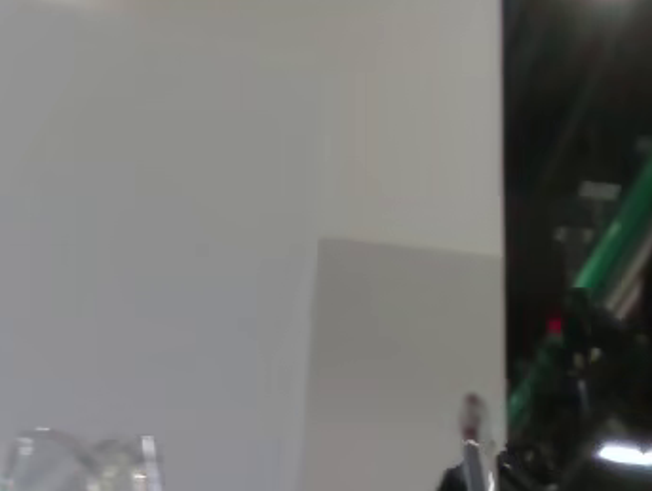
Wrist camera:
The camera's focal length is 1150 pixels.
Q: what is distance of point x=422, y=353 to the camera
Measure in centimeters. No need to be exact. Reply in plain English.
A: Point x=422, y=353 sits 222 centimeters from the camera.
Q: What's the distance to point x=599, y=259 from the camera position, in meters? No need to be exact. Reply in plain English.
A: In this image, the depth of point x=599, y=259 is roughly 6.31 meters.
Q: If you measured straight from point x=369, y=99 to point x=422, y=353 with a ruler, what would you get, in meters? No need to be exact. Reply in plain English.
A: Point x=422, y=353 lies at a distance from point x=369, y=99 of about 0.61 meters.
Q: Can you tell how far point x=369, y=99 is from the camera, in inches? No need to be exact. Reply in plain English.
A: The range from the camera to point x=369, y=99 is 100 inches.
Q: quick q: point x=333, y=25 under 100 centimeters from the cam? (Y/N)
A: N
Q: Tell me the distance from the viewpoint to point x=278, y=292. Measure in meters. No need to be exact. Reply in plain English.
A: In camera coordinates, point x=278, y=292 has a depth of 0.94 meters.
